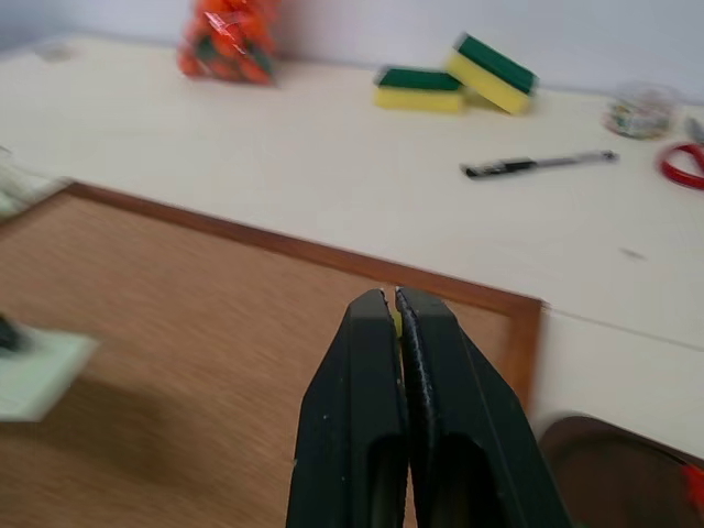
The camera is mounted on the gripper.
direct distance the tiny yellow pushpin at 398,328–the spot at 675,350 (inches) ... 9
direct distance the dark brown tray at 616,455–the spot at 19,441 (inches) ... 10
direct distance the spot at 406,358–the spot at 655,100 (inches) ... 20
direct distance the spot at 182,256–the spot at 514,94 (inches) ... 15
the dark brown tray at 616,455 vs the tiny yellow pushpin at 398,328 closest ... tiny yellow pushpin
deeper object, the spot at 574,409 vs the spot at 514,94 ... spot at 514,94
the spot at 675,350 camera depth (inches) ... 9
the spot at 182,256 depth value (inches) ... 11
